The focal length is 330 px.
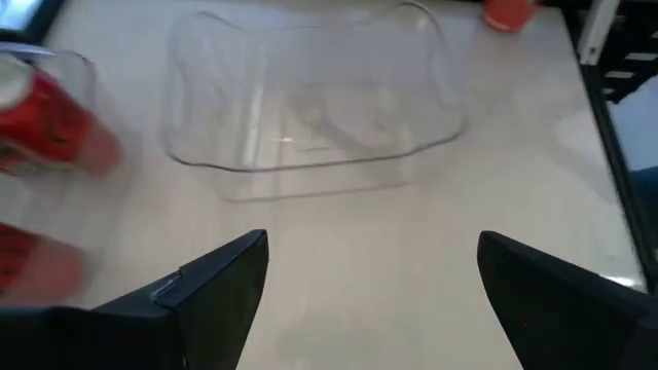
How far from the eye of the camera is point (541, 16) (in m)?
0.494

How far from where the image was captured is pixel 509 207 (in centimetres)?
36.9

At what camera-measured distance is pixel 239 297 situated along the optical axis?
0.084m

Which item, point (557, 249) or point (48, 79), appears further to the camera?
point (557, 249)

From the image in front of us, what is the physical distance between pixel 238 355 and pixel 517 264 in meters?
0.075

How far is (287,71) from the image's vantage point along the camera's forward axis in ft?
1.425

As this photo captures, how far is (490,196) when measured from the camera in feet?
1.225

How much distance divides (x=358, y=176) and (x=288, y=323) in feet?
0.560

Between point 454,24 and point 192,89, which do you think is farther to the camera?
point 454,24

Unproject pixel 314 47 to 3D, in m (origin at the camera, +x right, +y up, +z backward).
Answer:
(-0.024, 0.192, -0.452)

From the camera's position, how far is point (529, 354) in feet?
0.260

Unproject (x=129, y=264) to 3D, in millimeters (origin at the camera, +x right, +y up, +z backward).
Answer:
(-204, -76, -332)

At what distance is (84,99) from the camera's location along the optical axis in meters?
0.409

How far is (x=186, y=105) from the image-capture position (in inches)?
16.11

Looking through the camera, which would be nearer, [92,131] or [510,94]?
[92,131]

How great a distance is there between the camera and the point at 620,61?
57.6 centimetres

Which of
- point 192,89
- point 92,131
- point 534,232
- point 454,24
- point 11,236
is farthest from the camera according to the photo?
point 454,24

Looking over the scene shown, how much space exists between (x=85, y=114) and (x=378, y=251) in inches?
12.23

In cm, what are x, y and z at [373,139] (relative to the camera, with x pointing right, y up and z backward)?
(5.0, 5.9, -39.8)

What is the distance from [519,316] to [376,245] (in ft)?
0.874

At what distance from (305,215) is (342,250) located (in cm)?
5.4

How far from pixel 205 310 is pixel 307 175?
31.1cm

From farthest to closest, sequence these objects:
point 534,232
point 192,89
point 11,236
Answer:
point 192,89, point 534,232, point 11,236
